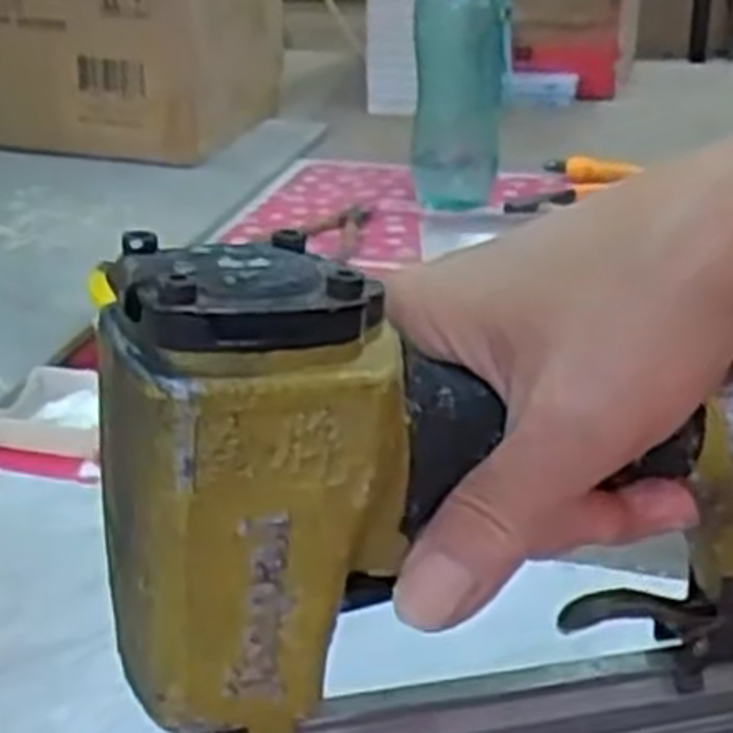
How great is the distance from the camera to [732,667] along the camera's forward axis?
0.35 meters

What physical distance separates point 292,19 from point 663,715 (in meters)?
2.11

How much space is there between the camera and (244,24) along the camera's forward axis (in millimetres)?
1279

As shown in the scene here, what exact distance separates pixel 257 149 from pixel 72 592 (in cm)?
78.9

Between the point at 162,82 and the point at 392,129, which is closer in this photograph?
the point at 162,82

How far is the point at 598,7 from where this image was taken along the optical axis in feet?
4.73

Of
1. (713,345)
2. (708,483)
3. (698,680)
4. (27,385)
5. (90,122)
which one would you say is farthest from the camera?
(90,122)

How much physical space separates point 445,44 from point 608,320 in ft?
2.73

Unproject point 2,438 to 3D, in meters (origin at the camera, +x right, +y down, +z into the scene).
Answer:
(-0.215, 0.043, 0.693)

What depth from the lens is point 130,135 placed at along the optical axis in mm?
1188

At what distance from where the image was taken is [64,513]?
580 millimetres

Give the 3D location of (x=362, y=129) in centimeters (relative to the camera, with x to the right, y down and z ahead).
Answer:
(-0.5, -28.7, 142.8)

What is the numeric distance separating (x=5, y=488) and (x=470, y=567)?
0.41m

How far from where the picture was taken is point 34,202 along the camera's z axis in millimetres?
1066

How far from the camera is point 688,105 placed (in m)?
1.49

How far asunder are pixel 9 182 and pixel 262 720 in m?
0.96

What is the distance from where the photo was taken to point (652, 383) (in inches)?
10.31

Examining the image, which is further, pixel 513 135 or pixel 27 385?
pixel 513 135

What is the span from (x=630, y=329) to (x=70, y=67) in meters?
1.00

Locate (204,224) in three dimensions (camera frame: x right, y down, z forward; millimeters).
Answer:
(-146, -128, 1060)

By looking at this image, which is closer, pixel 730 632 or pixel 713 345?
pixel 713 345

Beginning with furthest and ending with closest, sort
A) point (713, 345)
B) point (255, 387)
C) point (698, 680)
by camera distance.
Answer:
point (698, 680), point (713, 345), point (255, 387)

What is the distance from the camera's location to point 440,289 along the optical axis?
290mm
